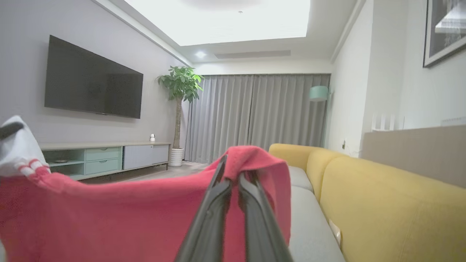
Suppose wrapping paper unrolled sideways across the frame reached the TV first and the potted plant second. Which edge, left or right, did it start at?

Left.

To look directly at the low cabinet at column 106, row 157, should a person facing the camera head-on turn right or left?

Right.

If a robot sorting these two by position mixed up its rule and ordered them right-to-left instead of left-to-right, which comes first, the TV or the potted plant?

The potted plant.

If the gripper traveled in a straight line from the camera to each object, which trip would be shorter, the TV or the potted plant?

The TV.

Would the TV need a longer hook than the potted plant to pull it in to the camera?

No.

